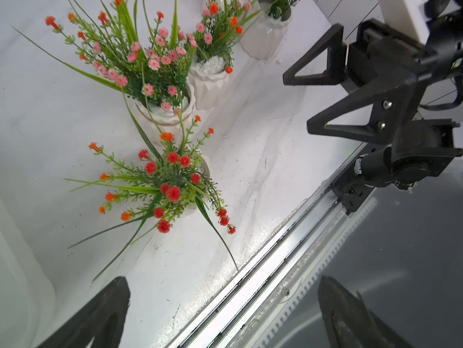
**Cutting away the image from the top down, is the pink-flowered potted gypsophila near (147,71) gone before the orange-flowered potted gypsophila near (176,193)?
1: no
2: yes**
2: yes

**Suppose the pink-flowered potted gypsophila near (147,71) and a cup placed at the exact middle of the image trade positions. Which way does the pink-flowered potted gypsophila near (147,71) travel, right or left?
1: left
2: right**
2: right

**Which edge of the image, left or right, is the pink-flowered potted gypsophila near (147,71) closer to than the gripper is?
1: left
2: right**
1: left

